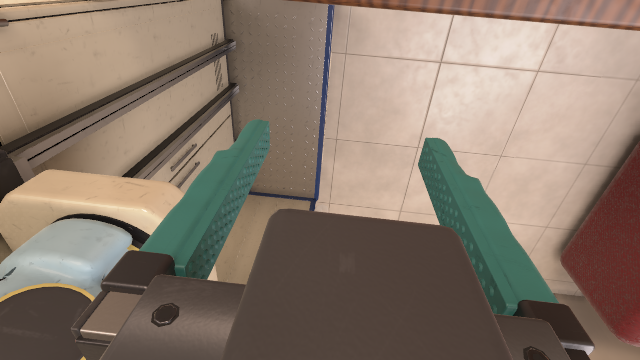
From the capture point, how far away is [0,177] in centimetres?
30.9

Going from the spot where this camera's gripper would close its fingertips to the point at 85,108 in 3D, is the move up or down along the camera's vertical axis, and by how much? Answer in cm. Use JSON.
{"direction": "up", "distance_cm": 8.6}

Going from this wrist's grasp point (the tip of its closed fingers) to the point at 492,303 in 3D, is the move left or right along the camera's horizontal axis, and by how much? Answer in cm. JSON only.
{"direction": "right", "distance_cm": 3.3}

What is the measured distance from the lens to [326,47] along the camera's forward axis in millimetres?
1004

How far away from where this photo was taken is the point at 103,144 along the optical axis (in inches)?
20.19

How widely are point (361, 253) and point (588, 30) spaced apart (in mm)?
1445

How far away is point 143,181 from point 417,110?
112.9cm

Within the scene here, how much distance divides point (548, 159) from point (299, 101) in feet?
3.52

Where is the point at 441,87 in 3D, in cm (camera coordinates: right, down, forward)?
(46.5, -35.4, 119.4)

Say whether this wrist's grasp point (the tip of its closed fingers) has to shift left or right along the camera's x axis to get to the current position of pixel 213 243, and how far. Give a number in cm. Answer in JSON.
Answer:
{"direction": "left", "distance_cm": 4.7}

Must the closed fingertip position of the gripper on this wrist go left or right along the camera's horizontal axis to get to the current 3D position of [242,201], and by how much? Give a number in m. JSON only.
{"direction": "left", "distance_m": 0.045}

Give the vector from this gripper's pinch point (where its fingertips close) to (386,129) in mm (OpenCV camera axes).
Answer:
(265, -192, 1138)

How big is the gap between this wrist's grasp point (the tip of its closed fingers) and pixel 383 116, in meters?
1.16

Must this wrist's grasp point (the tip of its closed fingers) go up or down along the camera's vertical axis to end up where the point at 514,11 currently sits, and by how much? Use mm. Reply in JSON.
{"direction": "up", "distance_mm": 200}

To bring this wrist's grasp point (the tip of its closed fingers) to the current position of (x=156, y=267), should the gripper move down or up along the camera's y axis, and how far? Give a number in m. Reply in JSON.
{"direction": "down", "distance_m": 0.041}

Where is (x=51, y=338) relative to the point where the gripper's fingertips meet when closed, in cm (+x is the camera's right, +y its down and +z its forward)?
(-19.6, 12.7, 4.5)

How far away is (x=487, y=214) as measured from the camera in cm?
10.7

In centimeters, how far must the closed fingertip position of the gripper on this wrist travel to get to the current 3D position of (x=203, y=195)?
8.5

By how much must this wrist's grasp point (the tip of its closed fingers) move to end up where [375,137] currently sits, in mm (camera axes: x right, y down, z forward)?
(223, -161, 1162)

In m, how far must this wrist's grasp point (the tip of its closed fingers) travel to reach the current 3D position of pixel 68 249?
0.24
